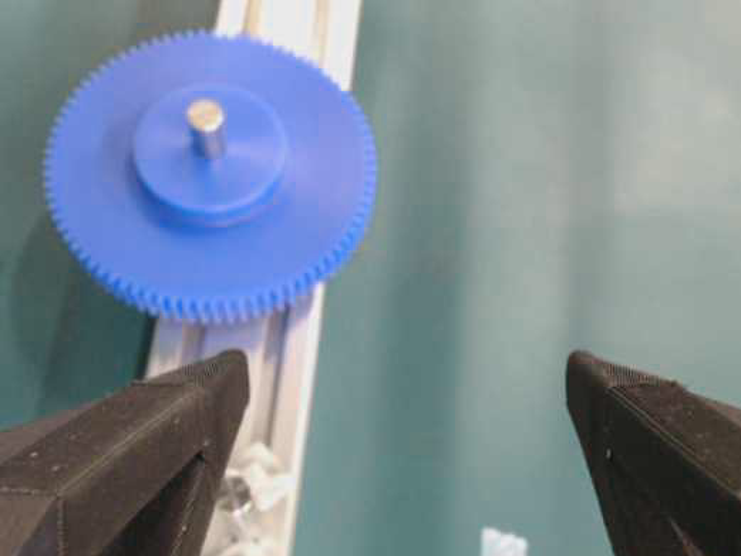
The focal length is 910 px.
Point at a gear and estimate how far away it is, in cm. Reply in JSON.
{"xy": [214, 233], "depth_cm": 32.1}
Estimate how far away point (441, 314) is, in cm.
38.5
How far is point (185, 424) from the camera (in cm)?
13.3
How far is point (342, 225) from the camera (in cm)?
33.1
